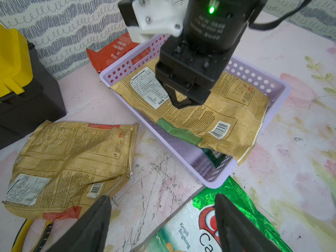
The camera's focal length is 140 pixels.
(1) The green-white Chuba bag at 203,229 vs the dark green bag at 211,155, which is nearer the lens?
A: the green-white Chuba bag
B: the dark green bag
Solution: A
(2) At what distance from the camera does the surface at 19,23 appear?
A: 70.2 cm
B: 33.5 cm
C: 147.4 cm
D: 309.3 cm
Solution: B
(3) Let me know the depth of the surface at 73,241.
A: 6.0 cm
B: 23.2 cm
C: 11.8 cm
Solution: A
